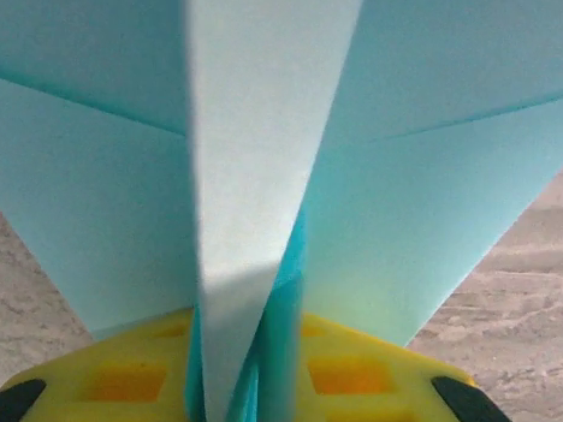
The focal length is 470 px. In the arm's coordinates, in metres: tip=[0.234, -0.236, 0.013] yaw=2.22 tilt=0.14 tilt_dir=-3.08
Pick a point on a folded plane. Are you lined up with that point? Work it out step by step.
Folded plane: pixel (55, 22)
Where the gripper would land: (236, 332)
Error right in the image ≈ -0.027 m
Error up in the image ≈ 0.059 m
Image right, in the arm's axes = (cos(yaw), sin(yaw)) = (cos(2.22), sin(2.22)) = (-0.605, 0.797)
Image up, in the arm's axes = (-sin(yaw), cos(yaw)) = (-0.797, -0.605)
Move = error right × image right + error up × image up = -0.027 × (-0.605, 0.797) + 0.059 × (-0.797, -0.605) = (-0.031, -0.057) m
New position = tip + move = (0.234, -0.236) + (-0.031, -0.057) = (0.203, -0.293) m
Distance to move = √((-0.031)² + (-0.057)²) = 0.065 m
Lined up (within 0.02 m)? 0.065 ≥ 0.02, so no
